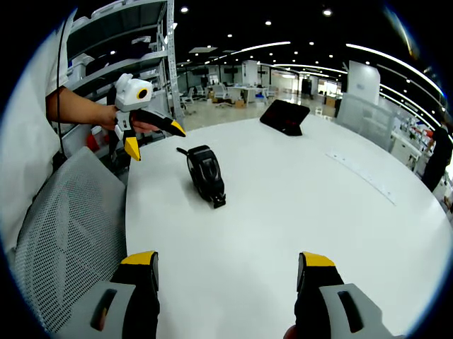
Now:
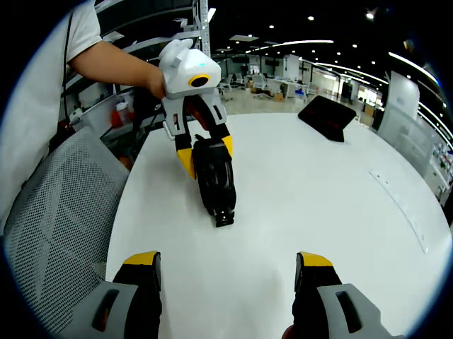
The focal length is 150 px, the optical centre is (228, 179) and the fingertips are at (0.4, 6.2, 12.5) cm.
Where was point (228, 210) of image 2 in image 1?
[220, 194]
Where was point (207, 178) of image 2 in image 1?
[203, 172]
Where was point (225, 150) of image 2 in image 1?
[212, 152]
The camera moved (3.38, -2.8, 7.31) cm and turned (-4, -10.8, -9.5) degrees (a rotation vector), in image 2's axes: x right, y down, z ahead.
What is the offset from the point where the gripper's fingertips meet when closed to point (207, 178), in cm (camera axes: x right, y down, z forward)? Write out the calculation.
In image 1: (203, 172)
Lens distortion: small
Without the rotation = (203, 172) rotated by (4, 10.8, 9.5) degrees = (234, 160)
Shift in x = 234 - 207 = 27 px
Pixels from centre = 234 - 228 = 6 px
Depth = (focal length * move right - pixels from centre * move ahead) / shift = (150 * 3.38 - 6 * 7.31) / 27 = (507 - 43.86) / 27 = 463.14 / 27 = 17.2 cm
Right of the camera = (x - centre x) * depth / focal length = (207 - 228) * 17.2 / 150 = -2.4 cm
Down from the camera = (y - centre y) * depth / focal length = (178 - 179) * 17.2 / 150 = -0.1 cm
From the fingertips = (right, down, depth) - fingertips = (-2.4, -0.1, 17.2) - (0.4, 6.2, 12.5) = (-2.8, -6.3, 4.7) cm
If I closed now, would that point be between the fingertips? no
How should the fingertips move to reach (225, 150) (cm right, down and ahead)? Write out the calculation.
In image 1: (212, 152)
Lens distortion: small
Without the rotation = (212, 152) rotated by (4, 10.8, 9.5) degrees = (246, 141)
Shift in x = 246 - 225 = 21 px
Pixels from centre = 246 - 228 = 18 px
Depth = (focal length * move right - pixels from centre * move ahead) / shift = (150 * 3.38 - 18 * 7.31) / 21 = (507 - 131.58) / 21 = 375.42 / 21 = 17.9 cm
Right of the camera = (x - centre x) * depth / focal length = (225 - 228) * 17.9 / 150 = -0.4 cm
Down from the camera = (y - centre y) * depth / focal length = (150 - 179) * 17.9 / 150 = -3.5 cm
From the fingertips = (right, down, depth) - fingertips = (-0.4, -3.5, 17.9) - (0.4, 6.2, 12.5) = (-0.8, -9.7, 5.4) cm
If I closed now, would that point be between the fingertips? no
